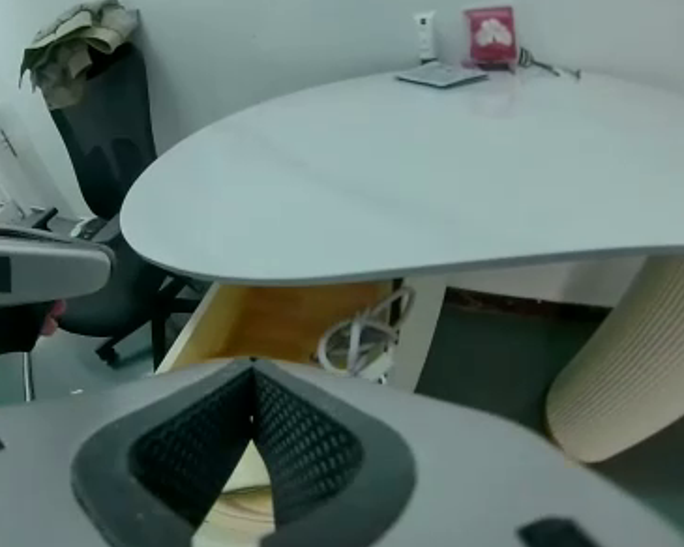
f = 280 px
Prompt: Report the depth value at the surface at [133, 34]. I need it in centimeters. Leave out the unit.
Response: 52.5

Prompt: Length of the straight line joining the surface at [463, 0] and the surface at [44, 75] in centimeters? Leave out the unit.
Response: 114.5

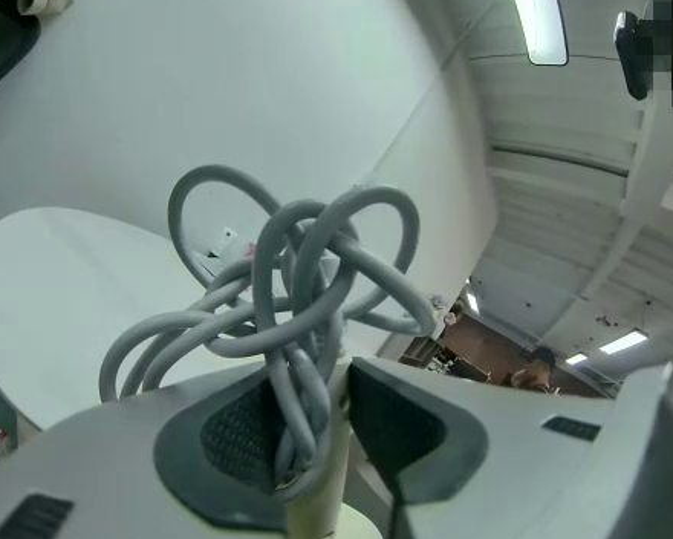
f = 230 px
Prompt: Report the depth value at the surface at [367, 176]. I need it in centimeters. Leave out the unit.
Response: 89.9

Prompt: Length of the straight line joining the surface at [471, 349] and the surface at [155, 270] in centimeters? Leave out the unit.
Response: 536.3

